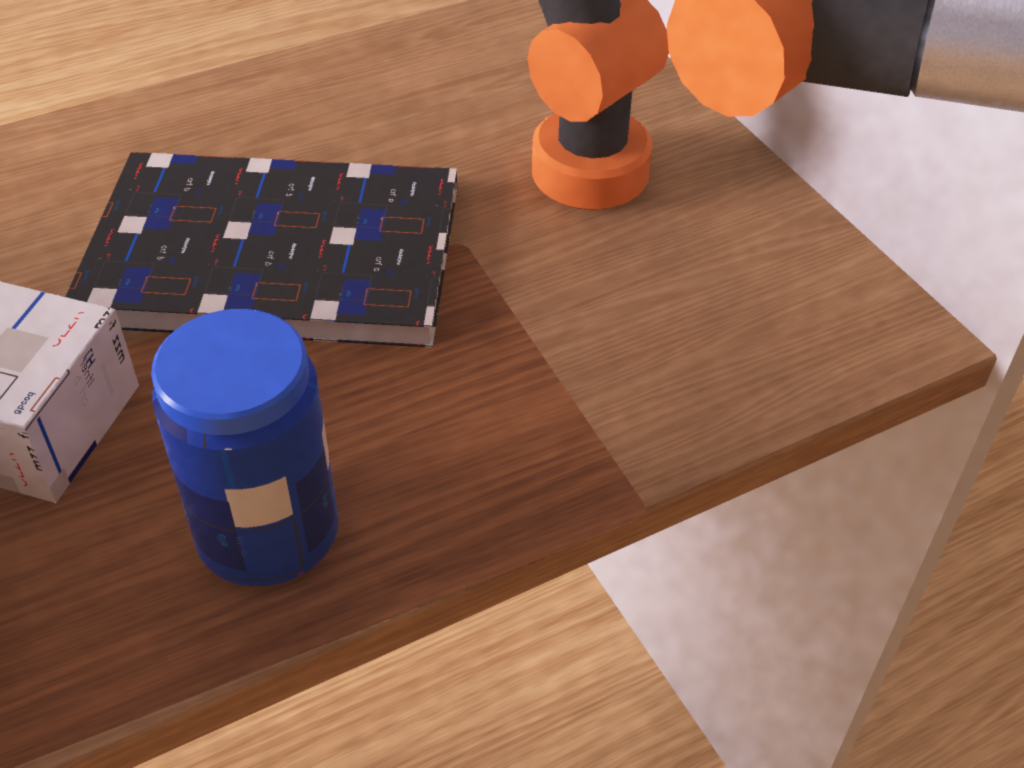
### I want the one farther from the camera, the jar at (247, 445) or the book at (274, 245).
The book.

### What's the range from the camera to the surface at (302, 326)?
31.3 in.

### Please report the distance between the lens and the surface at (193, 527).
25.7 in.

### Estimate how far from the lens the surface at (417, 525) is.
27.7 in.

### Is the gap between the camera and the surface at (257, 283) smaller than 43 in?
Yep.

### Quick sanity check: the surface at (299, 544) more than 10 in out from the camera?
Yep.

